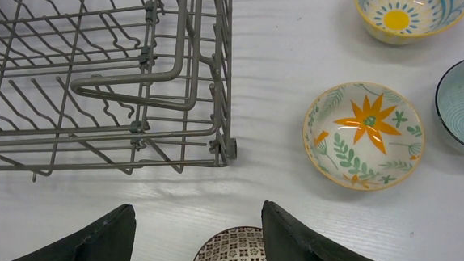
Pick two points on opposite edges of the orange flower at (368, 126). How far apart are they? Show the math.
Real size ~ 4.8 cm
Edges: (354, 143), (383, 110)
Size in the image = sqrt((383 - 354)**2 + (143 - 110)**2) = 44 px
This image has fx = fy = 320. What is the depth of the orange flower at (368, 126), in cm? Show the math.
Depth = focal length * real size / size in the image = 320 * 4.8 / 44 = 34.9 cm
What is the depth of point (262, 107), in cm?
41.6
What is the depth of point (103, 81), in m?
0.174
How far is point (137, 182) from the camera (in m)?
0.417
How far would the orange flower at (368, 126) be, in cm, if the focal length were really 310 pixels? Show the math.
Depth = focal length * real size / size in the image = 310 * 4.8 / 44 = 33.8 cm
